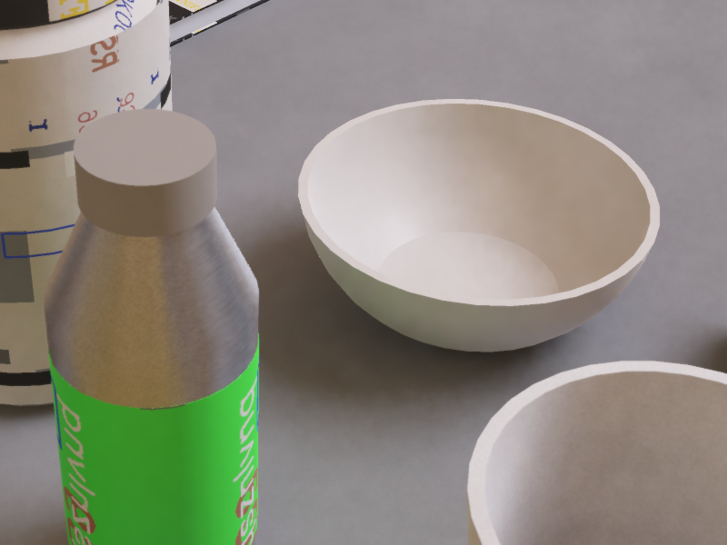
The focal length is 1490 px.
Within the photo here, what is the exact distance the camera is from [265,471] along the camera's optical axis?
1.389 ft

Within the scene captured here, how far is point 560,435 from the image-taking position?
294 mm

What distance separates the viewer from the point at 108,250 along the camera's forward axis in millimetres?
316

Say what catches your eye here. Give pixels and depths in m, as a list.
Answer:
- bowl (476, 221): 0.514 m

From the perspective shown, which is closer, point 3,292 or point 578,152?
point 3,292

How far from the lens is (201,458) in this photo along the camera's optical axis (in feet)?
1.124

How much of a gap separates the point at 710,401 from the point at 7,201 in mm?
192

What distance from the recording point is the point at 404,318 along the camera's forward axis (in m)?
0.437

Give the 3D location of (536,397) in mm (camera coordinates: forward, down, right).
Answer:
(284, 24, 33)

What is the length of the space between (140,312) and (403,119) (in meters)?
0.207

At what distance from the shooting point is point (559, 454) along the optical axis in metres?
0.297

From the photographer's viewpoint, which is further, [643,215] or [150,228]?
[643,215]

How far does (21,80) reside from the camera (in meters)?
0.368

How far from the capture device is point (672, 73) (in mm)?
617

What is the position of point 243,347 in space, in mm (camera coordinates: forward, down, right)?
(335, 17, -27)

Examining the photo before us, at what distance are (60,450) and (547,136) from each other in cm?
22.1

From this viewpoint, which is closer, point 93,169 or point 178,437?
point 93,169

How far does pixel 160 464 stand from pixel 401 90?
28.8 centimetres
